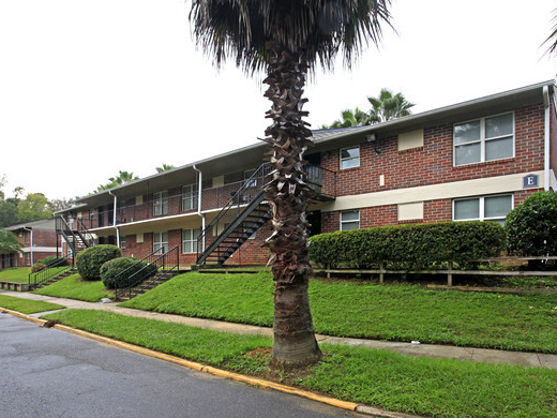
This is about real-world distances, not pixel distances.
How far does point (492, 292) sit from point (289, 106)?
6097mm

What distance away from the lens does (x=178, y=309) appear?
35.6 ft

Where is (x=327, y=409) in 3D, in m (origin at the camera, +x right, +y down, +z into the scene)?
(0.54, 2.20, 4.09)

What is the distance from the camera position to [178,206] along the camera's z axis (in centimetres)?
2303

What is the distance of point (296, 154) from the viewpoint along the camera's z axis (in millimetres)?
5665

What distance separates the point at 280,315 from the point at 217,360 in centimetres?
140

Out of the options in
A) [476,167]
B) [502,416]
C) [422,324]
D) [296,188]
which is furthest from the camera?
[476,167]

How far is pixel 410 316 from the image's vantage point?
7.42m

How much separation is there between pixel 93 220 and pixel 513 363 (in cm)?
3283

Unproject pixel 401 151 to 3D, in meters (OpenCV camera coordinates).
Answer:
(4.40, -2.05, 13.26)

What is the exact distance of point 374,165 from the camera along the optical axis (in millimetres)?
13950

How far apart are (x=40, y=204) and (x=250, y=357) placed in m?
83.5

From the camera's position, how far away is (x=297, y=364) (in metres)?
5.09

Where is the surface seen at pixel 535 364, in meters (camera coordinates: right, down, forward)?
(3.42, 2.07, 4.86)

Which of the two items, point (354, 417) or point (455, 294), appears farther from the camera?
point (455, 294)

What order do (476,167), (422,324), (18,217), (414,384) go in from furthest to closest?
(18,217) → (476,167) → (422,324) → (414,384)

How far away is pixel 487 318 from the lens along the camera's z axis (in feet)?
22.2

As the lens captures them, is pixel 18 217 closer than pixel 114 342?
No

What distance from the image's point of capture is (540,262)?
8713mm

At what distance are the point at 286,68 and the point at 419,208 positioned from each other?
8558 mm

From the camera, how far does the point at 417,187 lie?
12717 mm

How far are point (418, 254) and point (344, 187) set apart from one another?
19.6 ft

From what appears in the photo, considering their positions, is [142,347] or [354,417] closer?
[354,417]
